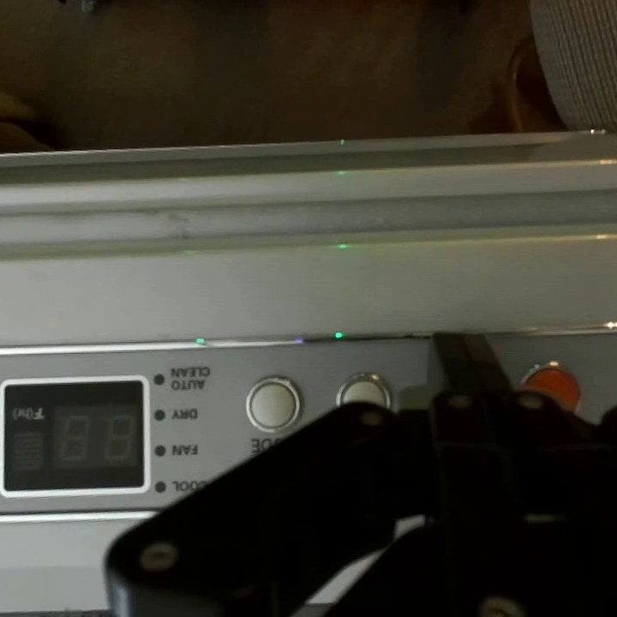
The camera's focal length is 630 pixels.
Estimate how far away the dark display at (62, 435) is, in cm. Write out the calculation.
Physical span ≈ 4.0 cm
Endpoints: (3, 437), (143, 434)
Apparent span = √((143 - 3)² + (437 - 434)²) = 140 px
Distance from the camera = focal length · physical span / apparent span = 630 · 4.0 / 140 = 18.0 cm
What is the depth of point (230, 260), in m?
0.182
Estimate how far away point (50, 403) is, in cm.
17.9
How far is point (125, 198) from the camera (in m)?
0.191
